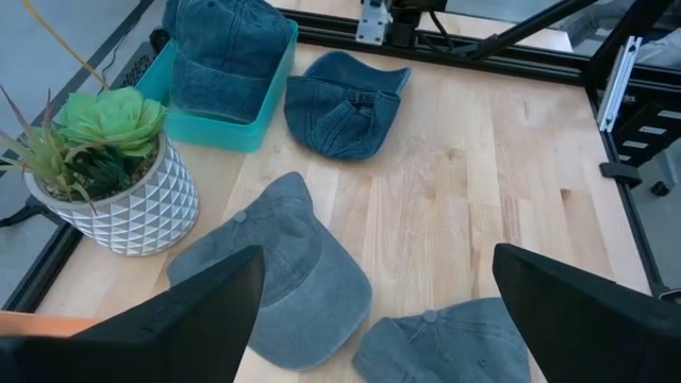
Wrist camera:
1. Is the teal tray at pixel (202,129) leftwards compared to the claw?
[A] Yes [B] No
A
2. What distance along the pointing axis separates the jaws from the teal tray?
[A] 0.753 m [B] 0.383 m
B
